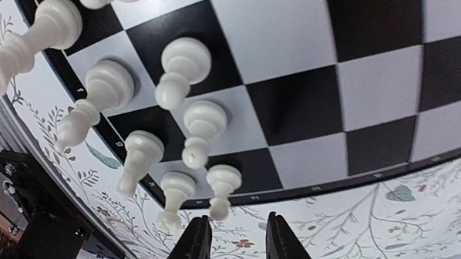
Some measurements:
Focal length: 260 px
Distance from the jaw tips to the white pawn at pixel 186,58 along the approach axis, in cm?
1.2 cm
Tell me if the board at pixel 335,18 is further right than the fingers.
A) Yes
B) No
A) Yes
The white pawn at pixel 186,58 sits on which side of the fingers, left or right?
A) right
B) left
B) left
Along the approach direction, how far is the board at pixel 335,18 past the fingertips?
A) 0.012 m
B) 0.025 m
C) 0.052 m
A) 0.012 m
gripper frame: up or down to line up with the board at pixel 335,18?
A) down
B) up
B) up
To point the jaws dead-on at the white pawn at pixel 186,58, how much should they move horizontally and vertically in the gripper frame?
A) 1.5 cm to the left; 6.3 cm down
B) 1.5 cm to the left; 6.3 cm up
B) 1.5 cm to the left; 6.3 cm up
